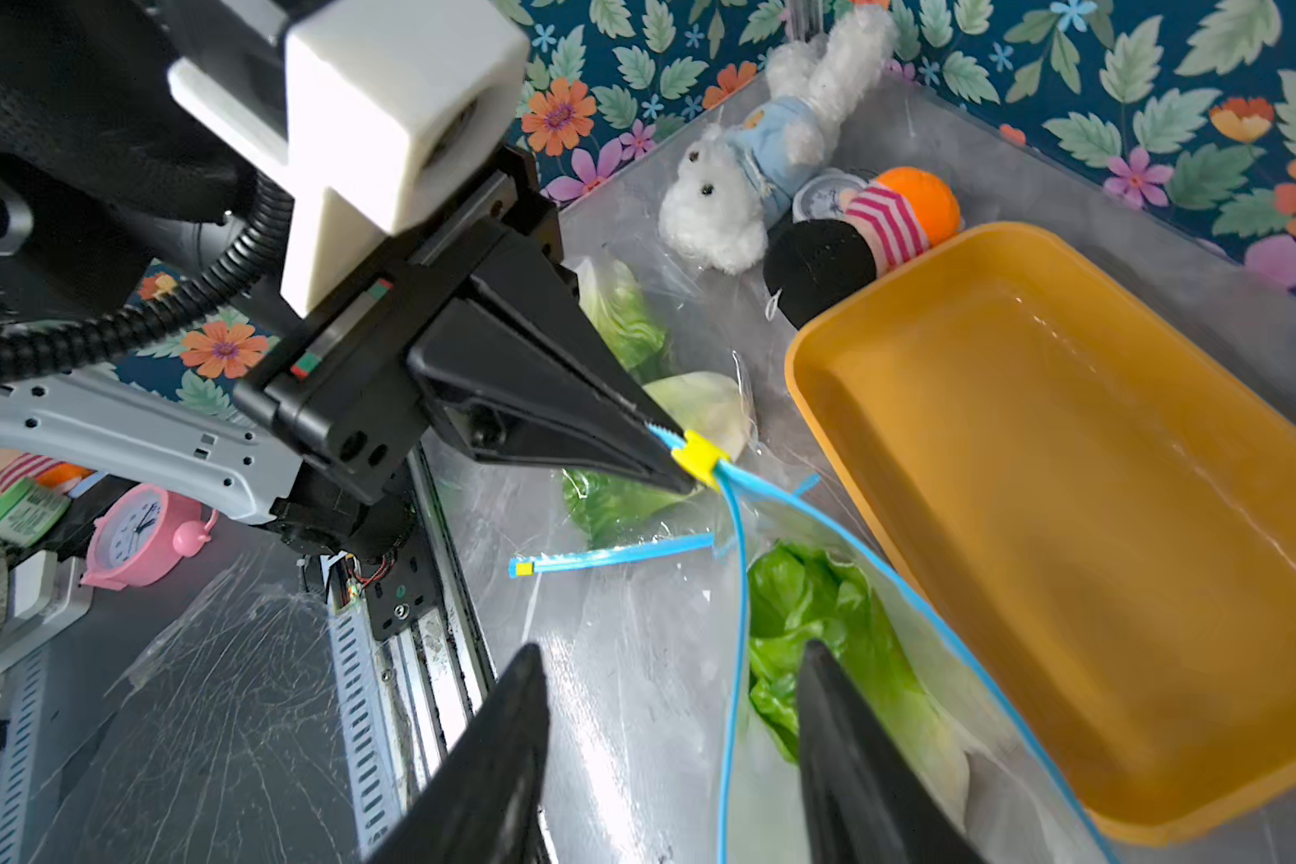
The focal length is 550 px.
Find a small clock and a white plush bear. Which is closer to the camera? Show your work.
Small clock: at (153, 529), depth ~ 63.4 cm
White plush bear: at (745, 166), depth ~ 56.3 cm
Depths: 56.3 < 63.4
Closer: white plush bear
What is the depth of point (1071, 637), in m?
0.376
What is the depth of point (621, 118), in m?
0.770
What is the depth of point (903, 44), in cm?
66.0
